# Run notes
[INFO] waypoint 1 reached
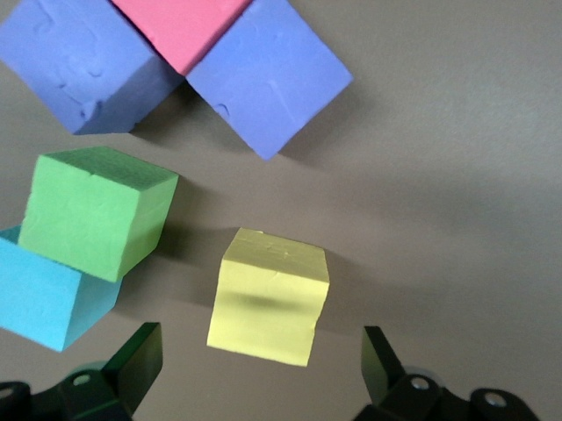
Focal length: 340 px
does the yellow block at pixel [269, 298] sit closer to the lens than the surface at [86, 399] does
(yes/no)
No

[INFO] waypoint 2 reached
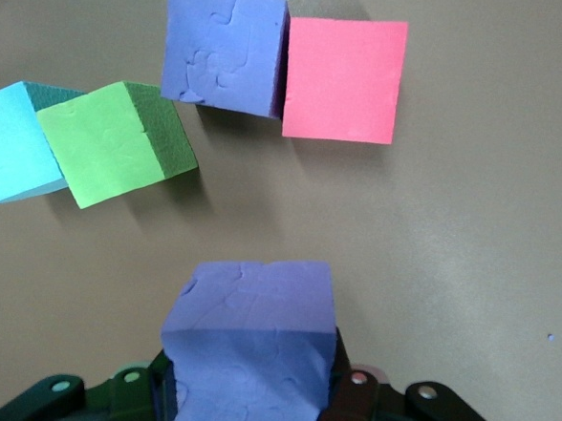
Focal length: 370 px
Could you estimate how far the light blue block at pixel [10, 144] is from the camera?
Around 8.7in

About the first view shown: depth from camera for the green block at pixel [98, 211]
Around 7.4in

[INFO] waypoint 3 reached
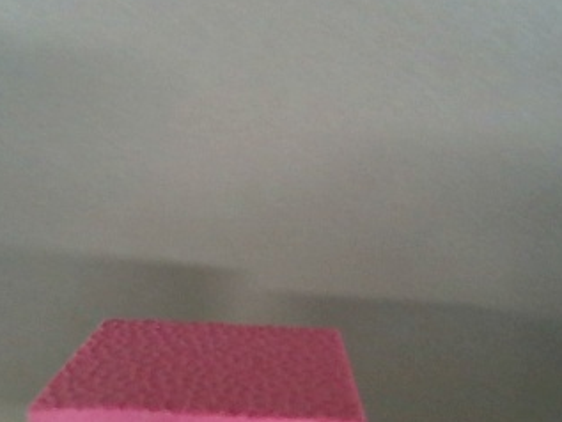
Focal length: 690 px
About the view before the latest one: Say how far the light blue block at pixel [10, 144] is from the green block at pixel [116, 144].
Around 2.7in

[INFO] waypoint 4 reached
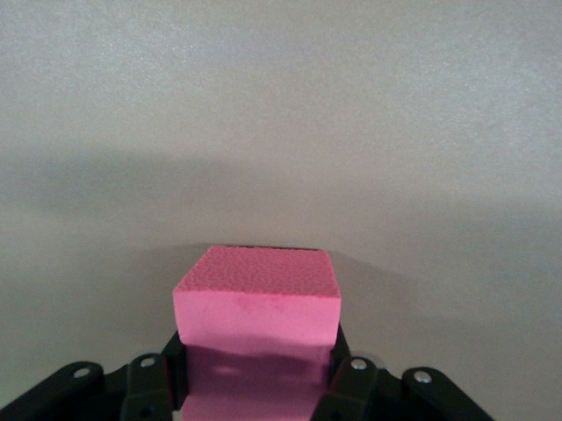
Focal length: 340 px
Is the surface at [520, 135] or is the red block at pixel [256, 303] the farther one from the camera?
The surface at [520, 135]

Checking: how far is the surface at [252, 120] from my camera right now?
Around 6.6in

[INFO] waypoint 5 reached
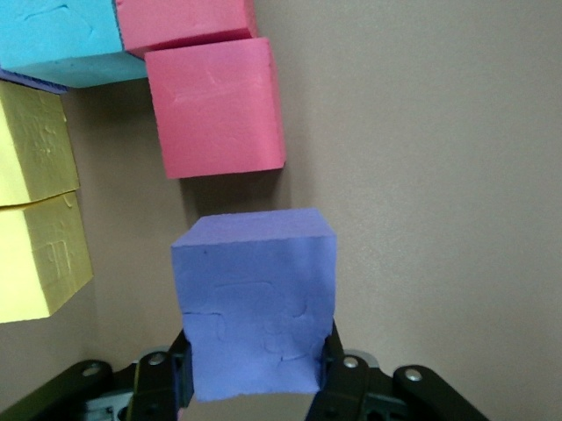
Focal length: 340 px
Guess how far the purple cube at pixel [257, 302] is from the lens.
Around 4.9in

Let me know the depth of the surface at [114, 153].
Around 8.9in

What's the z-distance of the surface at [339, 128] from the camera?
Around 8.5in

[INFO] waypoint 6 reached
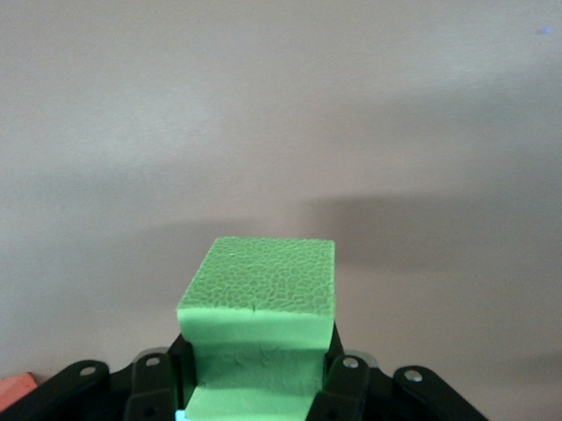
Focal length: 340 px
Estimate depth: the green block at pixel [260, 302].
Around 5.0in

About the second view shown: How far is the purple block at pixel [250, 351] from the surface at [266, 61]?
Around 5.7in

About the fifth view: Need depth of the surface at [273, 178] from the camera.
Around 8.9in

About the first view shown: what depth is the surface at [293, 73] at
Around 6.5in

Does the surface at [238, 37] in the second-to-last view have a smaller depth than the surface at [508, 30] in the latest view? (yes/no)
Yes

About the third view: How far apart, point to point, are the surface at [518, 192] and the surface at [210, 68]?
Around 4.4in

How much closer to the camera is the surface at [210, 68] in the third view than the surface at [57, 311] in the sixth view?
3.9in

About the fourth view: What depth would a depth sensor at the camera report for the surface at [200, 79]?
Around 6.5in

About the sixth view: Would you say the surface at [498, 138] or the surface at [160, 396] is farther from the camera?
The surface at [498, 138]

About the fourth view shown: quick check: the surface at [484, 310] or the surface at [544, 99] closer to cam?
The surface at [544, 99]

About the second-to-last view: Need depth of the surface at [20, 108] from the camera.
Around 7.0in

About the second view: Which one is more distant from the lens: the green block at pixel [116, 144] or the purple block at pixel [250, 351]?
The green block

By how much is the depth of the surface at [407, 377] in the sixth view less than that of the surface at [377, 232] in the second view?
6.5in

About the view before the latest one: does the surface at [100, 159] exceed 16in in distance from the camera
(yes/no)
No

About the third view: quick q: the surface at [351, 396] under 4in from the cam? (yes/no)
No

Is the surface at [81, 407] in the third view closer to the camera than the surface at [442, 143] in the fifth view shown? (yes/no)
Yes

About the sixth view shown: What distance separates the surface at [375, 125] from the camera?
Around 10.1in

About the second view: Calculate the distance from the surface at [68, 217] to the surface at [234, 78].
Around 7.4in

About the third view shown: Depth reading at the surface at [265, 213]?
Around 9.5in

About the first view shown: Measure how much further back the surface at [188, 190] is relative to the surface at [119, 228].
Around 2.1in

